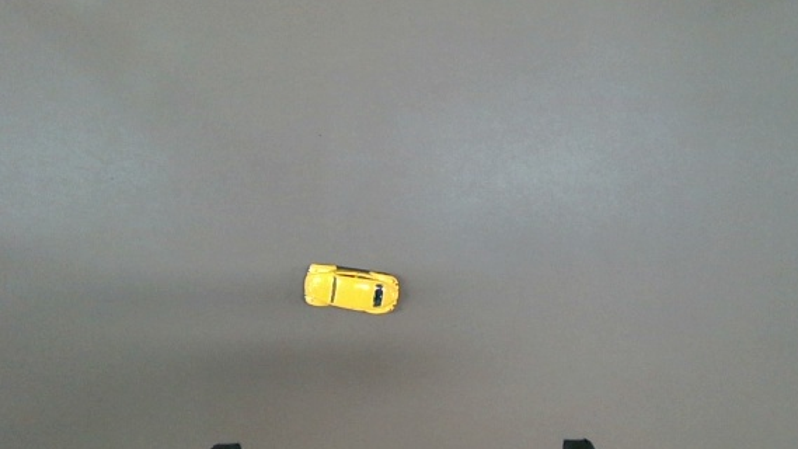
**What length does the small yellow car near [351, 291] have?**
10.3 cm

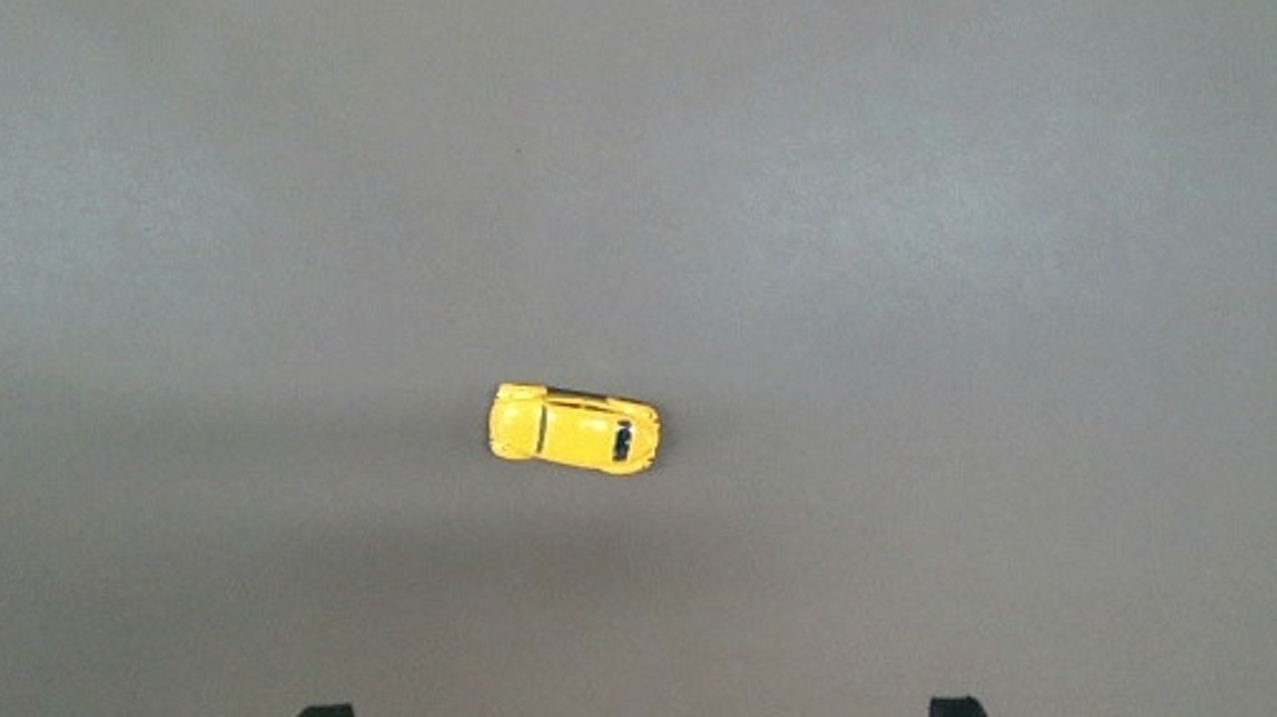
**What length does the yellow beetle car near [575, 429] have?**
10.7 cm

